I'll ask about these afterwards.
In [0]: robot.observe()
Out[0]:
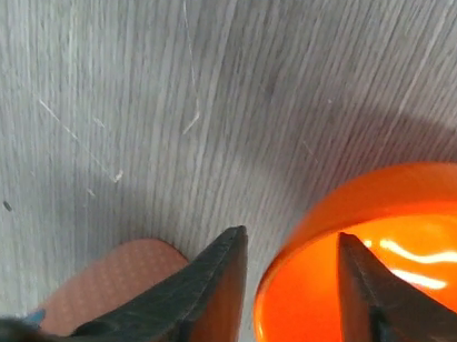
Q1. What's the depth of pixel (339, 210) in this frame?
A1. 13.0 centimetres

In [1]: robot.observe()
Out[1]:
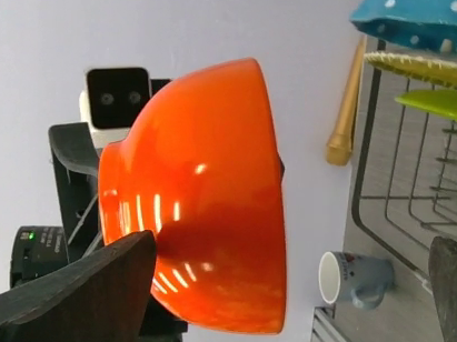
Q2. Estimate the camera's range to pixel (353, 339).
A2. 73.6 centimetres

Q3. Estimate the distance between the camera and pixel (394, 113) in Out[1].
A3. 65.5 centimetres

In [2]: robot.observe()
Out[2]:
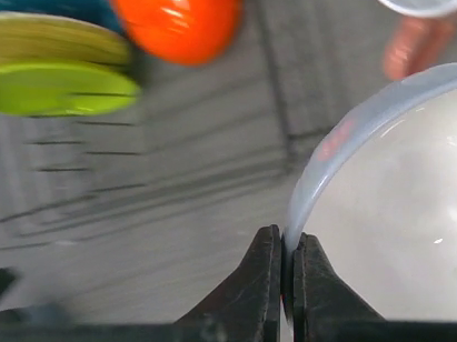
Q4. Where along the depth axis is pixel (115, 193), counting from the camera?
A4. 56.0 centimetres

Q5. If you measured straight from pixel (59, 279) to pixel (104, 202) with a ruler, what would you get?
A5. 14.7 centimetres

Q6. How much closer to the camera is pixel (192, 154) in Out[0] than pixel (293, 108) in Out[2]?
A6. 20.8 centimetres

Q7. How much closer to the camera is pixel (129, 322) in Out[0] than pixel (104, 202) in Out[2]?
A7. 49.1 centimetres

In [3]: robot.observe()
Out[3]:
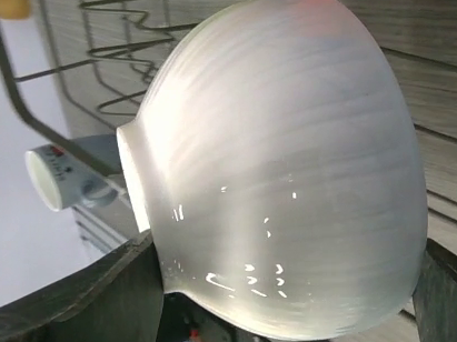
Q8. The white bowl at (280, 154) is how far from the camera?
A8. 11.3 centimetres

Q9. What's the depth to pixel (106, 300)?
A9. 10.0 centimetres

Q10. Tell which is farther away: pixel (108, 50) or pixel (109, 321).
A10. pixel (108, 50)

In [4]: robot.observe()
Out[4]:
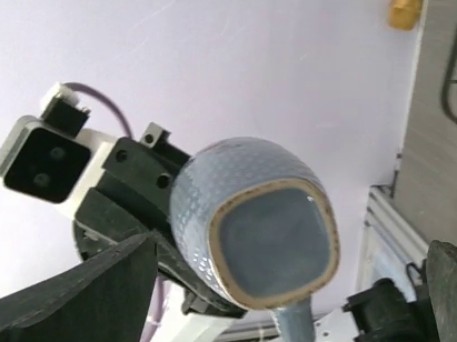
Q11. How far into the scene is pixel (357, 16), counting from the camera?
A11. 72.6 centimetres

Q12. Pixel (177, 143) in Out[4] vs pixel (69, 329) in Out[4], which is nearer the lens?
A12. pixel (69, 329) in Out[4]

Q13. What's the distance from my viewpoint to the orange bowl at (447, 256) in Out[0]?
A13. 17.9 centimetres

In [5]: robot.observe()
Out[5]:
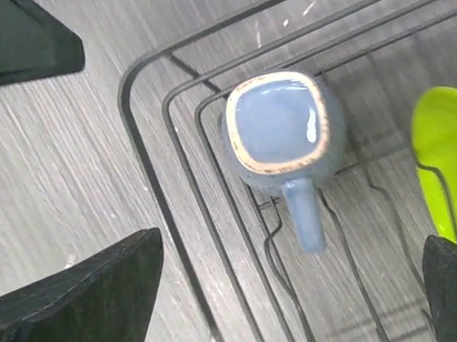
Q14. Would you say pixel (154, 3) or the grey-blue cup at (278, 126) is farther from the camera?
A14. pixel (154, 3)

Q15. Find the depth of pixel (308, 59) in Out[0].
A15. 16.2 centimetres

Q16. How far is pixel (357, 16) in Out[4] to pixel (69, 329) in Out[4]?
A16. 72.3 centimetres

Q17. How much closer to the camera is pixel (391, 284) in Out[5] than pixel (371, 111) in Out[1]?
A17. 42.0 centimetres

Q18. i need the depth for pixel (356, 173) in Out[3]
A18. 11.0 centimetres

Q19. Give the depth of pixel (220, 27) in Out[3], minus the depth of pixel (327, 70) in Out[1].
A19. -70.8 centimetres

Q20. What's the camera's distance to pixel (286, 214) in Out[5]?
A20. 31.8 centimetres

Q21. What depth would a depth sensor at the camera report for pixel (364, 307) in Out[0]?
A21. 8.7 centimetres

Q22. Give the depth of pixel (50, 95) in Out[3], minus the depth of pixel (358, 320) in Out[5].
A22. 43.4 centimetres

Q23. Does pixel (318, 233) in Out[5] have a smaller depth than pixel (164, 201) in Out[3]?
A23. no

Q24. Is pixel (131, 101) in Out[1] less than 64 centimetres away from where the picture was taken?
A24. yes

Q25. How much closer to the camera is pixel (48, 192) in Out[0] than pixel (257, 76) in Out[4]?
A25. 50.7 centimetres

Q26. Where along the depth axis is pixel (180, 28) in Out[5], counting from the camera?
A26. 33.2 centimetres

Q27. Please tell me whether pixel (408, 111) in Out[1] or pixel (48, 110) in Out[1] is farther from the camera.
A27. pixel (48, 110) in Out[1]

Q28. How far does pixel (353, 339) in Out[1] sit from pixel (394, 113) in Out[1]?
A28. 36.1 centimetres

